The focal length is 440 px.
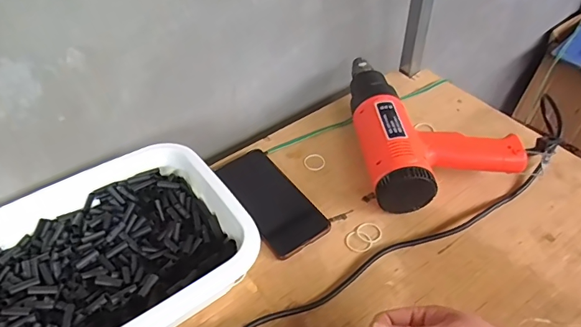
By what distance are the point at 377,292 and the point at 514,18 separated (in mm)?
930

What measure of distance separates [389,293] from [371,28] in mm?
463

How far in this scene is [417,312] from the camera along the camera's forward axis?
379 mm

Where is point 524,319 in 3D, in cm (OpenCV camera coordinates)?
(23.7, 15.9, 44.7)

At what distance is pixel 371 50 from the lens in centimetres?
76.6

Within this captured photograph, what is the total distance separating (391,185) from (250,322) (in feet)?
0.708

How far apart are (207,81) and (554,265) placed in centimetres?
48.5

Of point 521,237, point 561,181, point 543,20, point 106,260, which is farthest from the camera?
point 543,20

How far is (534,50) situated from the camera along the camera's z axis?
1.240m

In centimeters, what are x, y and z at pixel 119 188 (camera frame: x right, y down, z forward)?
(-19.8, 2.8, 51.0)

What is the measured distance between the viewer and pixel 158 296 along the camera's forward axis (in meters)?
0.412

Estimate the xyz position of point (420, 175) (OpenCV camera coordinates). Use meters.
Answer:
(0.145, 0.014, 0.492)

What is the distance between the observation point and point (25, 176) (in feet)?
1.719

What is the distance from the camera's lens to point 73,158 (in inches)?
21.53

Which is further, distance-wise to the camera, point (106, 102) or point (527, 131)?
point (527, 131)

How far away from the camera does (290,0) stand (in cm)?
62.7

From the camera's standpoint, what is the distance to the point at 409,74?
2.453 feet

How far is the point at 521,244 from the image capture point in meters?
0.508

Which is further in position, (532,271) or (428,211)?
(428,211)

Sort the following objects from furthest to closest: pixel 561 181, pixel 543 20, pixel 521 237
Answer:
1. pixel 543 20
2. pixel 561 181
3. pixel 521 237

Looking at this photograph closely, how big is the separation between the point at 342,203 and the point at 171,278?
9.12 inches

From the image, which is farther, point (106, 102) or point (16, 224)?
point (106, 102)

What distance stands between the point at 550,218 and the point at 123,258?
497 millimetres
